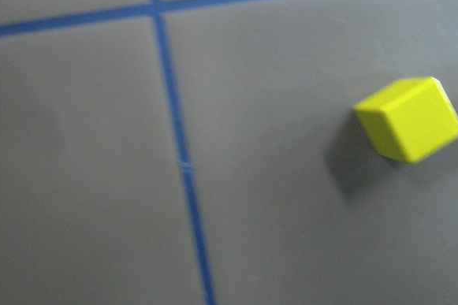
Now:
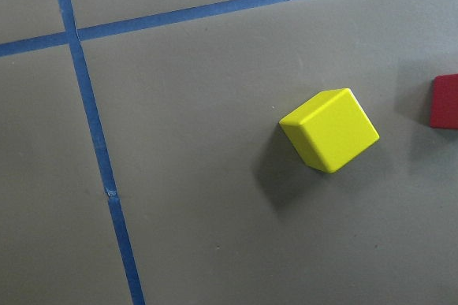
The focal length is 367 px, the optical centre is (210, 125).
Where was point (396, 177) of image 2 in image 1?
out of view
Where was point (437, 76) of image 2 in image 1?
out of view
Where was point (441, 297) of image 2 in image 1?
out of view
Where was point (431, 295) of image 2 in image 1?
out of view
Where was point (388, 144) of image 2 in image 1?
out of view
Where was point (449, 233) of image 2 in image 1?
out of view
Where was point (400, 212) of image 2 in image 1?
out of view
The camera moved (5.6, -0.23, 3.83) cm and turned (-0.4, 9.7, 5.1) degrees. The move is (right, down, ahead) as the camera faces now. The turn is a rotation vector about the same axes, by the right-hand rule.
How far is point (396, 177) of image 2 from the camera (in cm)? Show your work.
Match in image 1: out of view, so can't triangulate
Depth by eye: about 34.4 cm
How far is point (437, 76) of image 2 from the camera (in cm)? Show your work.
Match in image 1: out of view, so can't triangulate
Depth by eye: about 34.4 cm
